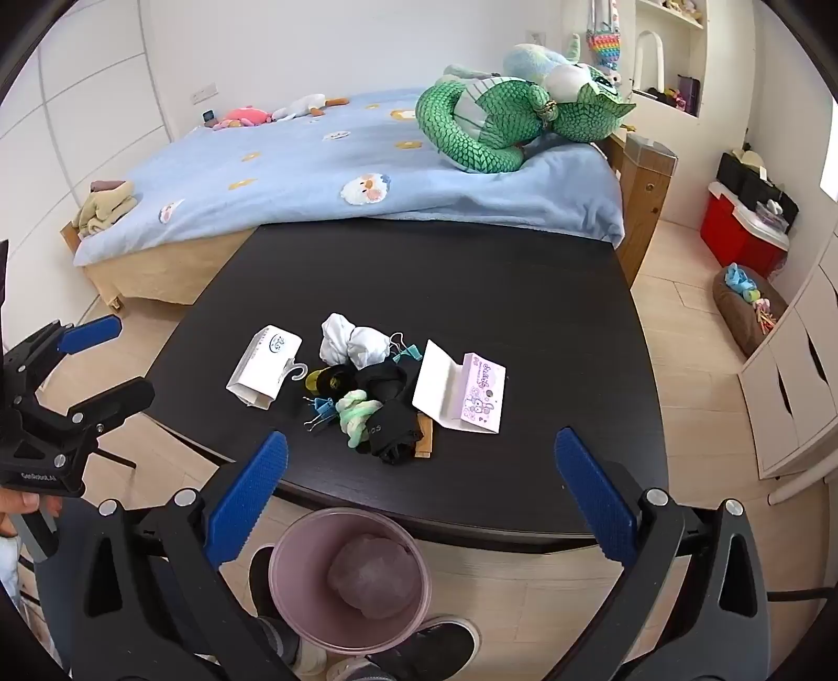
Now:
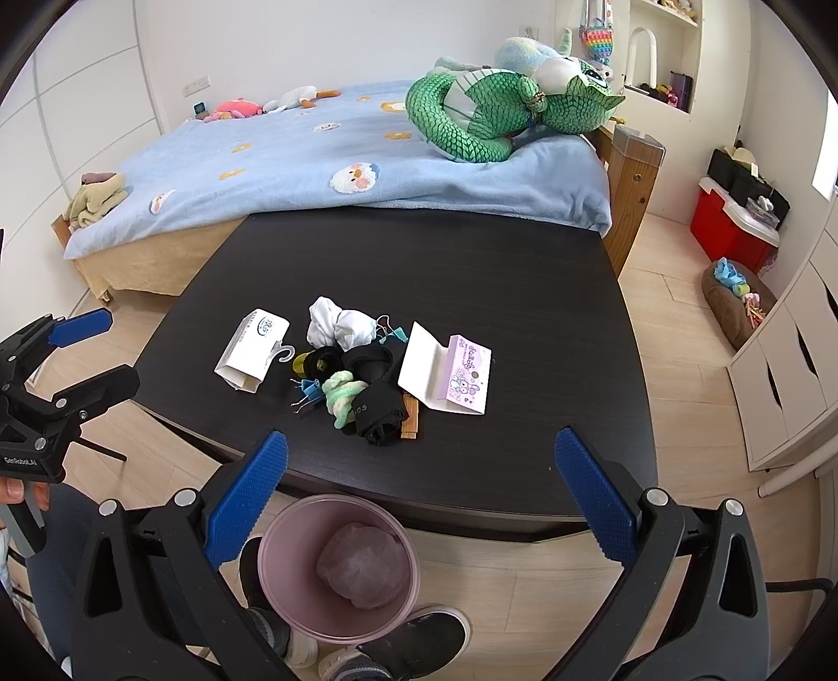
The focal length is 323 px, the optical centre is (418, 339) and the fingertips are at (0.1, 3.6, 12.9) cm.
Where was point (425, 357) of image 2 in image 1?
[439, 375]
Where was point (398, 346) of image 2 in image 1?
[412, 364]
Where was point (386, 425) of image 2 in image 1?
[401, 445]
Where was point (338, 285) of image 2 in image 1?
[350, 300]
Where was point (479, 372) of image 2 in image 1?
[494, 390]
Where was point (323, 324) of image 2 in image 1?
[336, 341]
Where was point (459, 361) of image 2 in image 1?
[473, 380]
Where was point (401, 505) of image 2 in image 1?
[415, 523]
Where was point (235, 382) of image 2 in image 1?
[247, 399]
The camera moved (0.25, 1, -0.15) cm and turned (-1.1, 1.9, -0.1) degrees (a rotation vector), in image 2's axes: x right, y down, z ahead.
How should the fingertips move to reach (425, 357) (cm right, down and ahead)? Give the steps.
Same point in image 1: (439, 375)
Lens distortion: small
With the camera's turn undone = (439, 375) rotated by (1.1, -1.9, 0.1) degrees = (428, 369)
Disparity in y = 369 − 357 = 12 px
Pixels from centre = 369 − 339 = 30 px
Depth = (focal length × move down − pixels from centre × move ahead) ÷ disparity = (323 × 1 − 30 × (-0.15)) ÷ 12 = (323 − (-4.5)) ÷ 12 = 327.5 ÷ 12 = 27.3 cm
Right of the camera = (x − centre x) × depth ÷ focal length = (425 − 418) × 27.3 ÷ 323 = 0.6 cm
Down from the camera = (y − centre y) × depth ÷ focal length = (357 − 339) × 27.3 ÷ 323 = 1.5 cm
From the fingertips = (right, down, depth) − fingertips = (0.6, 1.5, 27.3) − (0.1, 3.6, 12.9) = (0.5, -2.1, 14.4) cm
If I closed now, would that point be between the fingertips? no
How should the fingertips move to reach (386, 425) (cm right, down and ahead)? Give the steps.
Same point in image 1: (401, 445)
Lens distortion: too large to triangulate
Depth by eye ≈ 23.5 cm
Right of the camera ≈ -2.4 cm
Down from the camera ≈ 6.5 cm
From the fingertips = (right, down, depth) − fingertips = (-2.4, 6.5, 23.5) − (0.1, 3.6, 12.9) = (-2.5, 2.9, 10.6) cm
If I closed now, would that point be between the fingertips? no
